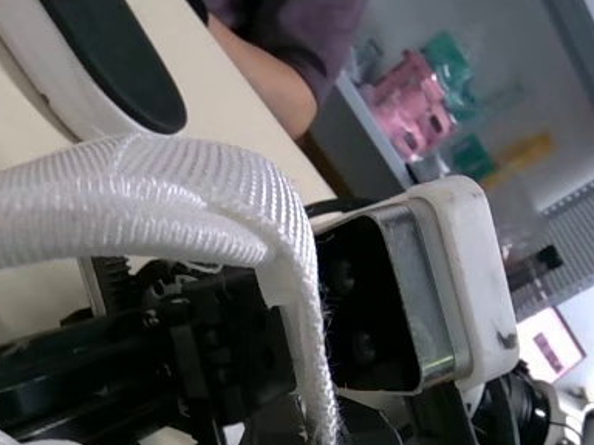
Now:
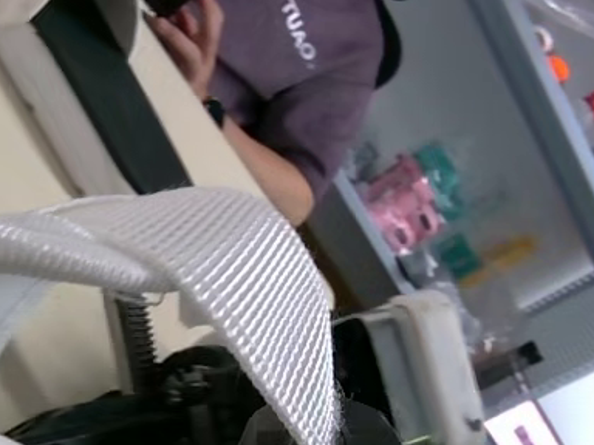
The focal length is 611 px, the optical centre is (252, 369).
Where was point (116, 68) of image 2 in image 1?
out of view
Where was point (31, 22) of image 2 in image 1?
out of view
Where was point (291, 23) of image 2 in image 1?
out of view
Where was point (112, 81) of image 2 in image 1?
out of view
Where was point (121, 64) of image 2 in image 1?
out of view
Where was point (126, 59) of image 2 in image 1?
out of view
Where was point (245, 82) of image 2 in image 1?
out of view
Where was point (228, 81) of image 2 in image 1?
out of view
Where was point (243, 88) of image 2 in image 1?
out of view
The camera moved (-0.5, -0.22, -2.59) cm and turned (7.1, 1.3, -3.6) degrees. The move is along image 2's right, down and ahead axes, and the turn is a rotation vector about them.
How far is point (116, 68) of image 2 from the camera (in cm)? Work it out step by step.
In image 1: out of view, so can't triangulate
Depth: about 33.7 cm
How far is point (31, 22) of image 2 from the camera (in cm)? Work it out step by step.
In image 1: out of view, so can't triangulate
Depth: about 28.2 cm
